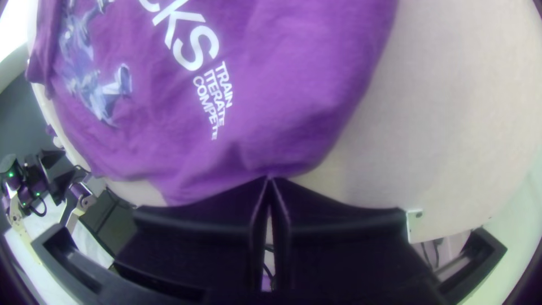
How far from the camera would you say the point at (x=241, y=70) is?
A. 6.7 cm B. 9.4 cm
B. 9.4 cm
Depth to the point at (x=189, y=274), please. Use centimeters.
2.8 cm
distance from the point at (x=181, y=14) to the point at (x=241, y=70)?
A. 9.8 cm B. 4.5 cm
B. 4.5 cm
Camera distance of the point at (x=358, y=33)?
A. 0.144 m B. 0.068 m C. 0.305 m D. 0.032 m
B. 0.068 m
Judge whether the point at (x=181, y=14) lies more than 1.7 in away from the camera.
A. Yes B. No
A. Yes
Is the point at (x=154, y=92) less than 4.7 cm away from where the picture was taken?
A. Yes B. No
B. No
